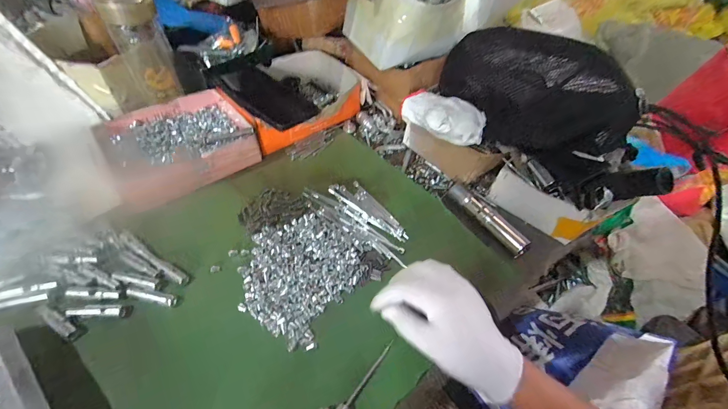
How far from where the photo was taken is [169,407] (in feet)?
0.927

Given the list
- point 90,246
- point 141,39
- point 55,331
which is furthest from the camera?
point 141,39

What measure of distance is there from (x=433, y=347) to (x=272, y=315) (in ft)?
0.540

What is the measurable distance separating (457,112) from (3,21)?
0.564 meters

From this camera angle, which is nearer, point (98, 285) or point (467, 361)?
point (467, 361)

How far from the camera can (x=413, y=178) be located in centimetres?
48.3

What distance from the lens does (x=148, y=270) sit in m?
0.354

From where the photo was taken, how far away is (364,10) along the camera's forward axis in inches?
17.90

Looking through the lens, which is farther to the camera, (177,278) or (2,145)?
(2,145)

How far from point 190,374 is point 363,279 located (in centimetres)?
19.1

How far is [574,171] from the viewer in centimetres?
42.1

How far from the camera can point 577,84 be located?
0.396 m

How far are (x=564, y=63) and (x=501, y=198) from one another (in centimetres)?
18.0

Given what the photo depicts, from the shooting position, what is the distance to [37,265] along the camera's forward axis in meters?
0.347

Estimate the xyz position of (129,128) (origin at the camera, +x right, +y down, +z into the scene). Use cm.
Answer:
(-32.3, -10.5, 44.7)

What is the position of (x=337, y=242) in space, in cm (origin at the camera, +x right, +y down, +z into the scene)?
(-3.2, 4.6, 39.3)

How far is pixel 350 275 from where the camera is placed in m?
0.371

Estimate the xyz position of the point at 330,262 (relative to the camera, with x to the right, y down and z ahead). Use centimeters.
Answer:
(-3.8, 6.8, 37.7)

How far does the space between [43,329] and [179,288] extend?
11.9cm

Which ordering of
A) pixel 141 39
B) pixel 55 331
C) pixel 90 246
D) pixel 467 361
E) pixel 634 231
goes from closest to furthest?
1. pixel 467 361
2. pixel 55 331
3. pixel 90 246
4. pixel 141 39
5. pixel 634 231

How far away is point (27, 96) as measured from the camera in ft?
1.442

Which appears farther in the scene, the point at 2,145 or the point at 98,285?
the point at 2,145

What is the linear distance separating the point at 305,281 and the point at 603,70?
16.83 inches
